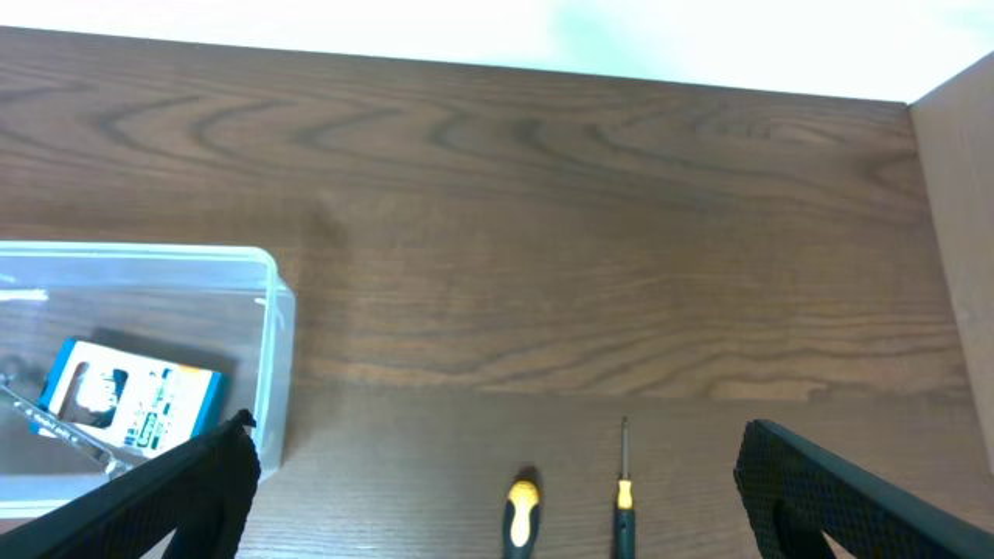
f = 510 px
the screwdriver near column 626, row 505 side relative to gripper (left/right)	right
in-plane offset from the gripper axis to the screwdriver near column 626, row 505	right 11.5 centimeters; down 29.0 centimeters
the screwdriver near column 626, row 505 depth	43.6 centimeters
